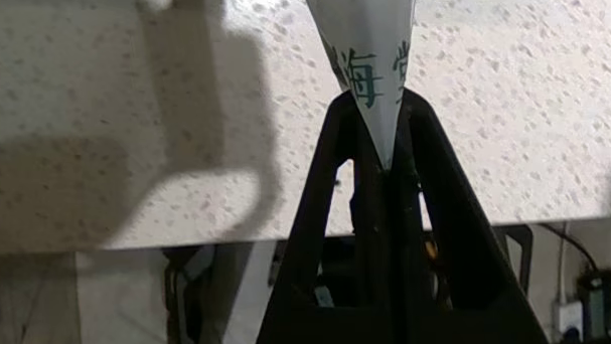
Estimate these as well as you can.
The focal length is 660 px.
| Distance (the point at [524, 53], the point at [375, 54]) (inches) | 8 |
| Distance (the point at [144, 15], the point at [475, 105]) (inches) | 6 |
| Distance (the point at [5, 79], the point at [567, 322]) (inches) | 56 |
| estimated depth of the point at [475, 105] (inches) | 11 |
